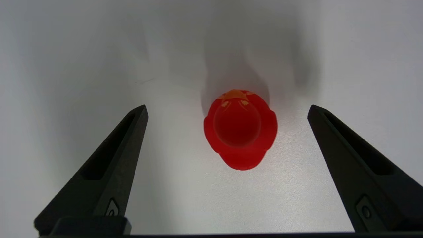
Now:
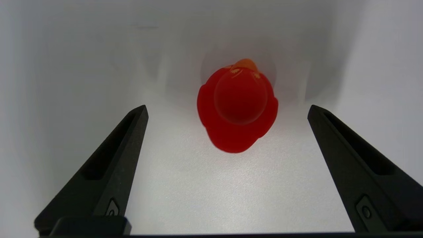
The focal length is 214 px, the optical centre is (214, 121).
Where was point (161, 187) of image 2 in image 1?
[197, 211]
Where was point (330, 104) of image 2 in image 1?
[327, 99]
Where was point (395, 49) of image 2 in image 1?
[373, 32]
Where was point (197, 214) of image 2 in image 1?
[235, 228]
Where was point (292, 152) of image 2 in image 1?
[305, 152]
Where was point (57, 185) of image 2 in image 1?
hidden
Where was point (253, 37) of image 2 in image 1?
[236, 62]
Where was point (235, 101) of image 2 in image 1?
[233, 129]
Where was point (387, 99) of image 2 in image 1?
[382, 79]
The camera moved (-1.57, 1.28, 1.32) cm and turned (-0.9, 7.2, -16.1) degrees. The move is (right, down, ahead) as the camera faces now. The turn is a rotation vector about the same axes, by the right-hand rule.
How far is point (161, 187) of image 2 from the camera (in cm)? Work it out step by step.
Same point in image 1: (197, 211)
Lens distortion: small
Without the rotation = (197, 211) rotated by (0.9, -7.2, 16.1) degrees = (146, 197)
Disparity in x = 146 - 161 = -15 px
Pixels from centre = 146 - 214 = -68 px
Depth = (focal length × move right - pixels from centre × move ahead) / disparity = (214 × (-1.57) - (-68) × 1.32) / (-15) = (-335.98 - (-89.76)) / (-15) = -246.22 / (-15) = 16.4 cm
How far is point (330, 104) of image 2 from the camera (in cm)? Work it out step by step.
Same point in image 1: (327, 99)
Lens distortion: small
Without the rotation = (327, 99) rotated by (0.9, -7.2, 16.1) degrees = (297, 124)
Disparity in x = 297 - 330 = -33 px
Pixels from centre = 297 - 214 = 83 px
Depth = (focal length × move right - pixels from centre × move ahead) / disparity = (214 × (-1.57) - 83 × 1.32) / (-33) = (-335.98 - 109.56) / (-33) = -445.54 / (-33) = 13.5 cm
